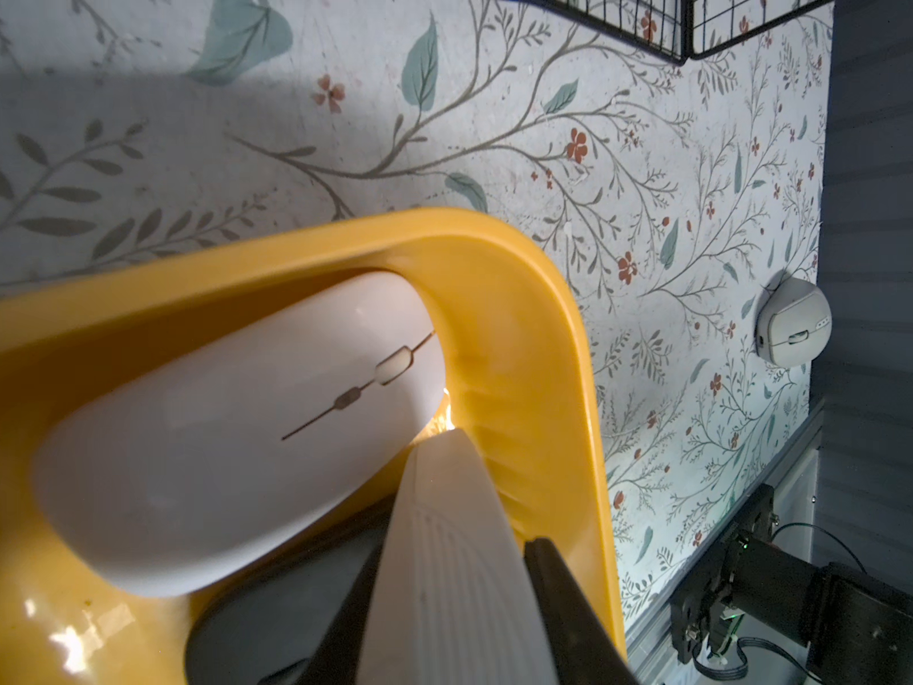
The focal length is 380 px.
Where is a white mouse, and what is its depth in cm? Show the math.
Position in the image: (218, 450)
Endpoints: (201, 347), (295, 535)
Apparent size = √((295 - 201)² + (535 - 347)²) = 210 px
Real size ≈ 5.4 cm
Distance = focal length · real size / apparent size = 380 · 5.4 / 210 = 9.8 cm
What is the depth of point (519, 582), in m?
0.058
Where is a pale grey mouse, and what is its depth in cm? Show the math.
Position in the image: (794, 322)
Endpoints: (769, 364), (818, 287)
Apparent size = √((818 - 769)² + (364 - 287)²) = 91 px
Real size ≈ 7.8 cm
Distance = focal length · real size / apparent size = 380 · 7.8 / 91 = 32.6 cm
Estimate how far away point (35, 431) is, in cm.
9.1
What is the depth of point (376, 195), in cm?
13.7
